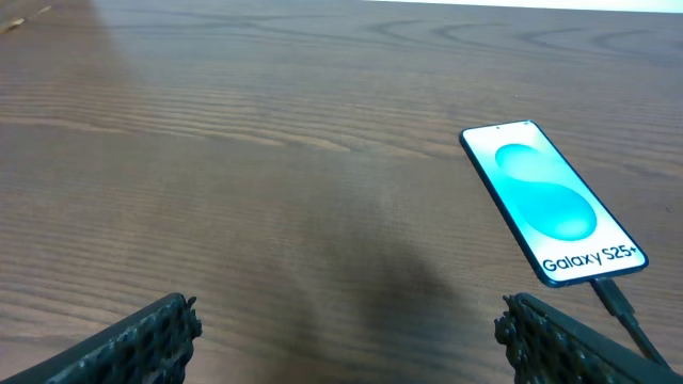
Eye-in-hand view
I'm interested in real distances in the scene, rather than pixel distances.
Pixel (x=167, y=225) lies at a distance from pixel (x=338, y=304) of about 14.6 cm.
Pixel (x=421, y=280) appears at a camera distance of 23.1 cm.
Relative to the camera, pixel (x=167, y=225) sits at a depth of 26.4 cm.
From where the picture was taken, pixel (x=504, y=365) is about 19.6 cm away.
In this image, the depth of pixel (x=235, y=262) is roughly 24.2 cm.
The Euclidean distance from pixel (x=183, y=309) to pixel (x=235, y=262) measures 15.0 cm.
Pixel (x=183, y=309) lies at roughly 9.6 cm from the camera.
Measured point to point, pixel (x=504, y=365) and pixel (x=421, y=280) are 6.7 cm apart.
